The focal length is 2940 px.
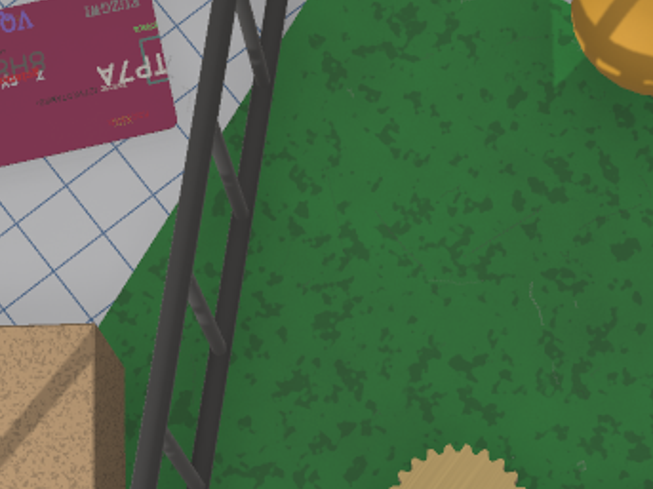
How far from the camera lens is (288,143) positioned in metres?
0.980

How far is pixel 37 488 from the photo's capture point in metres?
0.880

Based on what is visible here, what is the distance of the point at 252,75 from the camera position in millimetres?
988

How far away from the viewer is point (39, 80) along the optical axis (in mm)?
989

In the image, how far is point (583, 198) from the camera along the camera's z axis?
97.1 centimetres
